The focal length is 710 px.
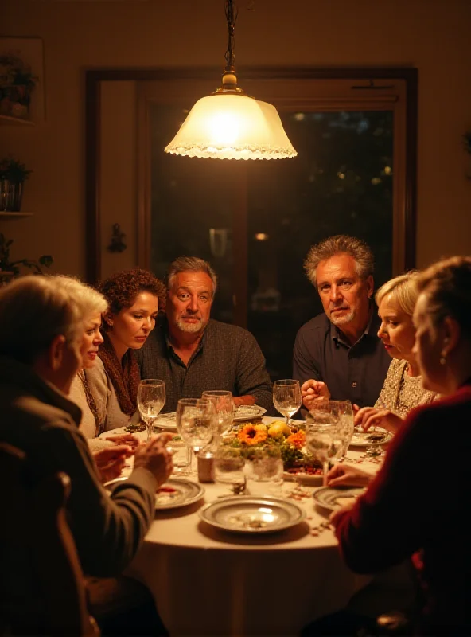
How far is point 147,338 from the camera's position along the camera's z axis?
141 inches

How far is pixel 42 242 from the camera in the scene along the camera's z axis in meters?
4.52

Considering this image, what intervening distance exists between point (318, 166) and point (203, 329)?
1.82 metres

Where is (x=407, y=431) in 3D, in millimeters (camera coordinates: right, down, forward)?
(340, 222, 1408)

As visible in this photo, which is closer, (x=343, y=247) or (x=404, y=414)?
(x=404, y=414)

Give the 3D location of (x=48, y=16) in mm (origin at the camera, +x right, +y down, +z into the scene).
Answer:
(-1164, -1876, 4434)

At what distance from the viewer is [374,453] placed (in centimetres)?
234

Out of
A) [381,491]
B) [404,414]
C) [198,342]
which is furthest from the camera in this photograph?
[198,342]

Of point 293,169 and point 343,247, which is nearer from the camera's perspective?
point 343,247

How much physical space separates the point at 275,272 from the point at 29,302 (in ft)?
11.1

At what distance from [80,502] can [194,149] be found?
148 cm

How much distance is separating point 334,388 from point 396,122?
6.23 feet

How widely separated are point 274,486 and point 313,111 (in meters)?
3.12

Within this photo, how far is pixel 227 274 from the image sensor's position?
4.72 m

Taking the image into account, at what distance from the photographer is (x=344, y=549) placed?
4.99ft

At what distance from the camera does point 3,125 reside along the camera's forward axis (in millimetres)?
4453

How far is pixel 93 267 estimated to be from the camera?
4.48m

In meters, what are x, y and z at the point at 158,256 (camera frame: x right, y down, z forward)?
(-0.51, -0.41, 4.76)

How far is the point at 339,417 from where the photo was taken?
2.08 metres

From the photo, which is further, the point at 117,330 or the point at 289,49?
the point at 289,49

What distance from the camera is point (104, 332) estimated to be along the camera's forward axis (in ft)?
10.3

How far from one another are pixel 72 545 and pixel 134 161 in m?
3.48

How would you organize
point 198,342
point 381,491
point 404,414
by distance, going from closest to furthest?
point 381,491 → point 404,414 → point 198,342
